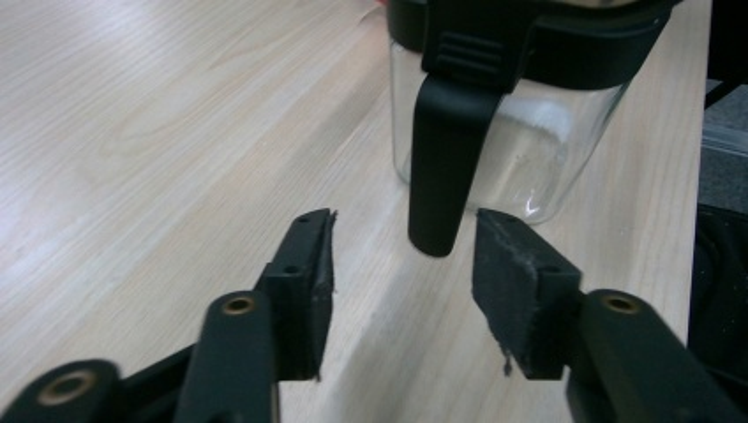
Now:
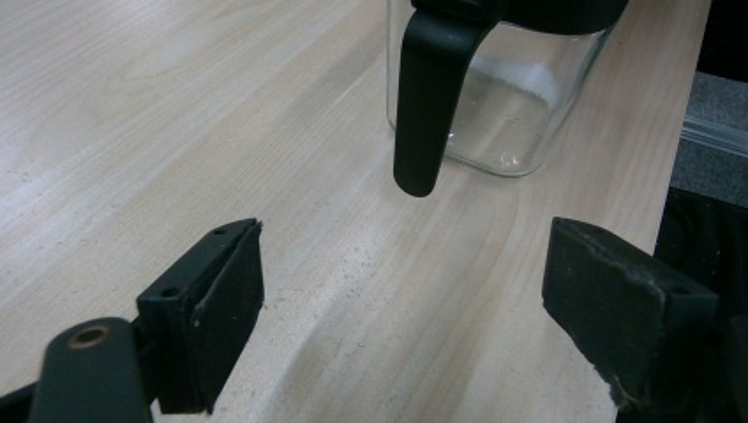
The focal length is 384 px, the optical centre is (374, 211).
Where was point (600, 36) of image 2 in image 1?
[618, 89]
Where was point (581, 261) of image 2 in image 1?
on the gripper
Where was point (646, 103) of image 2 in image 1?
[659, 132]
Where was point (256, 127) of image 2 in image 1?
[258, 183]
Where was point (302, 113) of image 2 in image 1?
[305, 165]
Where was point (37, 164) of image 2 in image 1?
[33, 237]
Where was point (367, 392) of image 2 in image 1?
out of view
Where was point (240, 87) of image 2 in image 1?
[240, 140]
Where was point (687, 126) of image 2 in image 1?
hidden
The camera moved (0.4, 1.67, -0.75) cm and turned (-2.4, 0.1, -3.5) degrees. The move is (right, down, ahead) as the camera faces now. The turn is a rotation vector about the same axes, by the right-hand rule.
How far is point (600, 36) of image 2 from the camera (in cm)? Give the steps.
Match in image 1: (618, 89)
Lens distortion: small
Without the rotation = (618, 89) rotated by (2.4, -0.1, 3.5) degrees = (628, 87)
Parallax in y = 87 − 36 = 51 px
Pixels from centre = 87 − 211 = -124 px
Depth = (focal length × move down − pixels from centre × move ahead) / parallax = (384 × 1.67 − (-124) × (-0.75)) / 51 = (641.28 − 93) / 51 = 548.28 / 51 = 10.8 cm
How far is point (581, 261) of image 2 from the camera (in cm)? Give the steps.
Match in image 1: it moves with the camera, so can't triangulate
Depth by eye ≈ 8.4 cm
